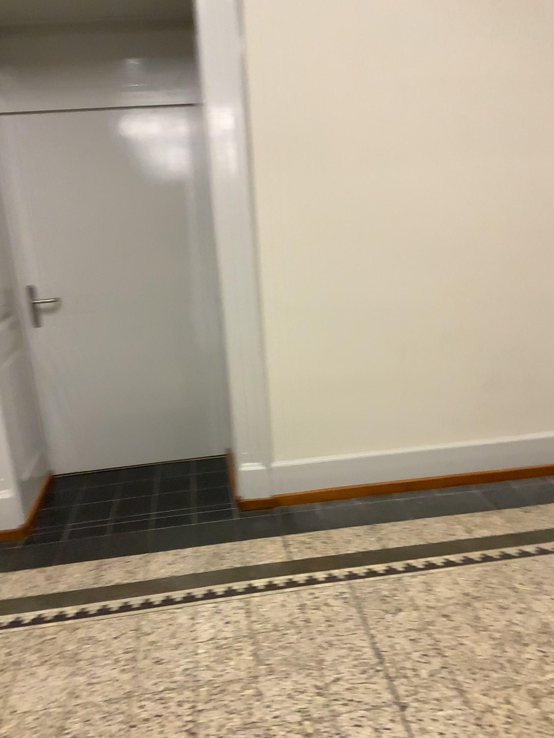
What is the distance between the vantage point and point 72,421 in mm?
3506

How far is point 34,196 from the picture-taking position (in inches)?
124

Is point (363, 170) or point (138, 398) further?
point (138, 398)

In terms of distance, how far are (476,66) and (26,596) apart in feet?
9.61

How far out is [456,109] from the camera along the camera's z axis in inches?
107

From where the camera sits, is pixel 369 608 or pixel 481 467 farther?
pixel 481 467

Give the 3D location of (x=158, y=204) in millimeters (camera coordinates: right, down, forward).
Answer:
(-627, -837, 3270)

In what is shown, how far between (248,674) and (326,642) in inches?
11.5

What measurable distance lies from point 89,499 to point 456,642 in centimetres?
198

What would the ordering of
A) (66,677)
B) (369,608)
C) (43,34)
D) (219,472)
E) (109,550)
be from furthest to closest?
(219,472), (43,34), (109,550), (369,608), (66,677)

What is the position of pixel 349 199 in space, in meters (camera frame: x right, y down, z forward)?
(0.33, -0.73, 2.76)

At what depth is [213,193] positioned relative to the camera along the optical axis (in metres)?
2.62

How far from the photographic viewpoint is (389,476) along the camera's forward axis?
123 inches

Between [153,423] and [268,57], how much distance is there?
206 cm

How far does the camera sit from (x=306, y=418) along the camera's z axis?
9.86ft

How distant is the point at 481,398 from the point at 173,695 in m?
2.00

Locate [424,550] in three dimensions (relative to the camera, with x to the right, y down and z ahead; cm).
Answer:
(63, 81, 260)

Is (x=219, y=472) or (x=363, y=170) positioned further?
(x=219, y=472)

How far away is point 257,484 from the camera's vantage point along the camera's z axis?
119 inches

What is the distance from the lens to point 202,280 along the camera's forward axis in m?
3.30

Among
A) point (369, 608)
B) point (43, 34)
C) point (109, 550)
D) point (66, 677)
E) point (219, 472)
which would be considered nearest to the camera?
point (66, 677)

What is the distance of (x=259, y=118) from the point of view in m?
2.62

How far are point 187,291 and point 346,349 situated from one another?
3.28 ft
